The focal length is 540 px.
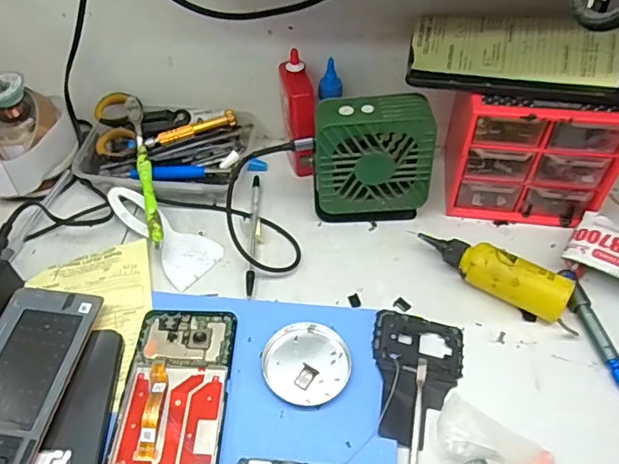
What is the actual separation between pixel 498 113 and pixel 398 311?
6.78 inches

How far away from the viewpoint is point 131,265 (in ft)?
1.521

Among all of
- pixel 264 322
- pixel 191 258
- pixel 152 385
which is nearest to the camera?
pixel 152 385

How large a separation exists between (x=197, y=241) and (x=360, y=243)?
0.484 feet

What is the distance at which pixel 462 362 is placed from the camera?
411 millimetres

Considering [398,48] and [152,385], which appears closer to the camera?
[152,385]

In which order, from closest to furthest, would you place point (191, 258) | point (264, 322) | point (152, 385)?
point (152, 385) < point (264, 322) < point (191, 258)

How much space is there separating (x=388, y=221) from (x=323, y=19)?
0.192 m

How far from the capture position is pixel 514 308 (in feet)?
1.445

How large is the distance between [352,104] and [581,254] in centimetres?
22.2

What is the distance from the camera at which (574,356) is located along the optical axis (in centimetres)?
41.6

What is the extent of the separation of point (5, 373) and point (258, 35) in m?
0.354

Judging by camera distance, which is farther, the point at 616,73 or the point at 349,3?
the point at 349,3

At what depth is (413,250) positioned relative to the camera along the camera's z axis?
19.01 inches

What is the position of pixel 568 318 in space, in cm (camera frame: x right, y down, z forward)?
(20.3, 6.8, 43.3)

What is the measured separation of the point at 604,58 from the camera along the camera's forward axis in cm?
41.5

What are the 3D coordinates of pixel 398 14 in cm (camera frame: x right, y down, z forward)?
(7.7, -18.9, 47.3)

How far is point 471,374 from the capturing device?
15.95 inches

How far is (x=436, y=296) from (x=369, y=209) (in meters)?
0.098

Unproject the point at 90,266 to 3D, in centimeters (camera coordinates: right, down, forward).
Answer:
(-19.1, 3.0, 46.2)

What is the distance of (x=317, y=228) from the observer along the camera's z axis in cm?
50.4

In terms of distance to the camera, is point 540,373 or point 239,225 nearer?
point 540,373

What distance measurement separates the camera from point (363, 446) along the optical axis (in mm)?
363
